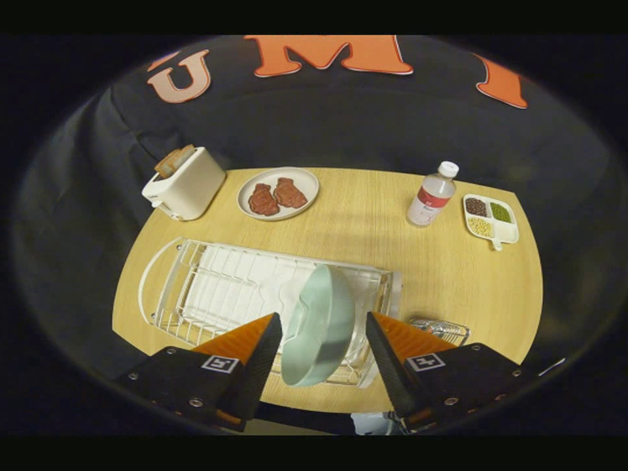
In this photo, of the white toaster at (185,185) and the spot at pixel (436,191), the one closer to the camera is the spot at pixel (436,191).
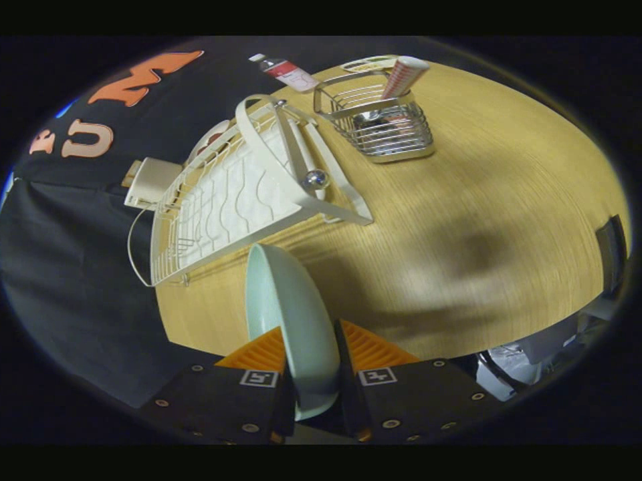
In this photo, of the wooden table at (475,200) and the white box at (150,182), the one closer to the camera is the wooden table.
